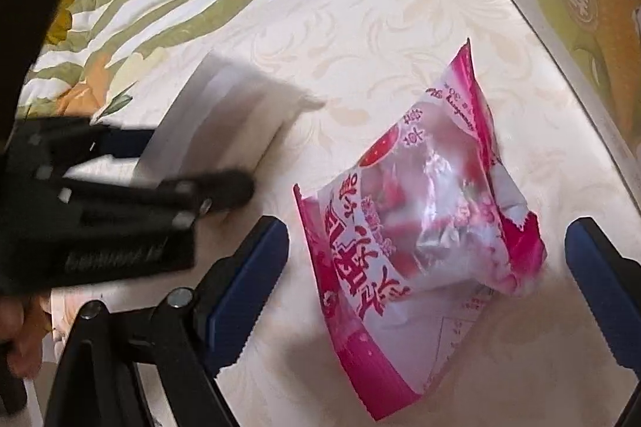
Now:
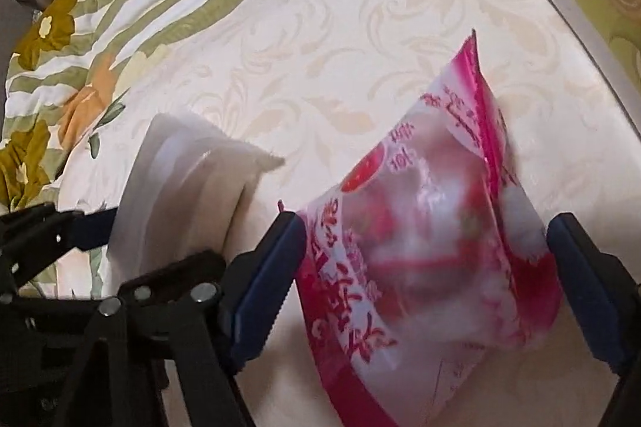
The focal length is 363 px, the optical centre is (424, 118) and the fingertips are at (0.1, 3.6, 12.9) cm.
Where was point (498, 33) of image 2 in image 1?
[481, 46]
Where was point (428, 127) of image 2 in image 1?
[434, 113]
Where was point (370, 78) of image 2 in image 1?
[369, 80]
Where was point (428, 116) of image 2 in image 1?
[432, 104]
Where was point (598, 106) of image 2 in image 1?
[563, 108]
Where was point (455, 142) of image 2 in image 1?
[455, 126]
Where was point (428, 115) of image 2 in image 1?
[433, 104]
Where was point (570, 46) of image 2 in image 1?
[540, 57]
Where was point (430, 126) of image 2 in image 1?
[434, 112]
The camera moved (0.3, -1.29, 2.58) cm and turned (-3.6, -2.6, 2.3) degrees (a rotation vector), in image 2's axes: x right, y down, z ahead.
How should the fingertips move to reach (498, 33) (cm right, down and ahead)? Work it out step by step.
Match in image 1: (481, 46)
Lens distortion: small
With the camera's turn undone = (481, 46) rotated by (3.6, 2.6, -2.3) degrees = (496, 19)
Disparity in y = 19 - 33 = -14 px
Pixels from centre = 19 - 118 = -99 px
Depth = (focal length × move down - pixels from centre × move ahead) / disparity = (363 × (-1.29) - (-99) × 2.58) / (-14) = (-468.27 - (-255.42)) / (-14) = -212.85 / (-14) = 15.2 cm
Right of the camera ≈ 3.2 cm
Down from the camera ≈ -3.7 cm
Offset = (right, down, depth) - fingertips = (3.2, -3.7, 15.2) - (0.1, 3.6, 12.9) = (3.1, -7.3, 2.3) cm
Between the fingers? no
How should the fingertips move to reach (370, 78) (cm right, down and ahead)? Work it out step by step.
Match in image 1: (369, 80)
Lens distortion: small
With the camera's turn undone = (369, 80) rotated by (3.6, 2.6, -2.3) degrees = (383, 59)
Disparity in y = 59 - 78 = -19 px
Pixels from centre = 59 - 118 = -59 px
Depth = (focal length × move down - pixels from centre × move ahead) / disparity = (363 × (-1.29) - (-59) × 2.58) / (-19) = (-468.27 - (-152.22)) / (-19) = -316.05 / (-19) = 16.6 cm
Right of the camera = (x - centre x) × depth / focal length = (370 - 424) × 16.6 / 363 = -2.5 cm
Down from the camera = (y - centre y) × depth / focal length = (78 - 118) × 16.6 / 363 = -1.8 cm
Offset = (right, down, depth) - fingertips = (-2.5, -1.8, 16.6) - (0.1, 3.6, 12.9) = (-2.6, -5.4, 3.7) cm
Between the fingers? no
